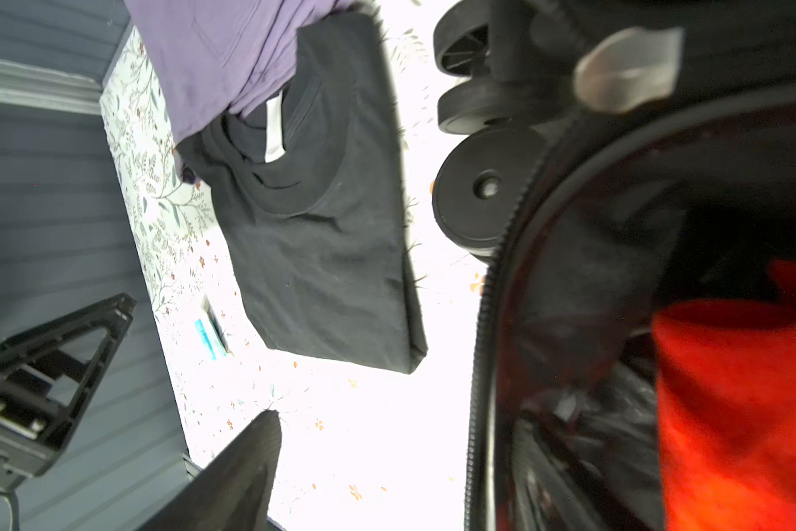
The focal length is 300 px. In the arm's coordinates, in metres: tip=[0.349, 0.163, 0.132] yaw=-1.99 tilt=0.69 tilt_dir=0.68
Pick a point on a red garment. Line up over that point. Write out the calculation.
Red garment: at (748, 359)
Going straight down, the gripper lands at: (503, 313)
Offset right in the picture ≈ 0.085 m
Offset up in the picture ≈ 0.025 m (measured in the arm's xy plane; from this camera angle, the point appears below the landing spot)
Picture right, in the arm's axes = (cos(yaw), sin(yaw)) = (cos(-1.99), sin(-1.99)) = (-0.407, -0.913)
Picture up, in the arm's axes = (-sin(yaw), cos(yaw)) = (0.913, -0.407)
Move = offset right × picture right + offset up × picture up = 0.085 × (-0.407, -0.913) + 0.025 × (0.913, -0.407) = (-0.012, -0.088) m
Target = tip + move = (0.349, 0.163) + (-0.012, -0.088) = (0.337, 0.075) m
Distance to move = √((-0.012)² + (-0.088)²) = 0.089 m
Lined up already (within 0.02 m)? 0.089 ≥ 0.02, so no
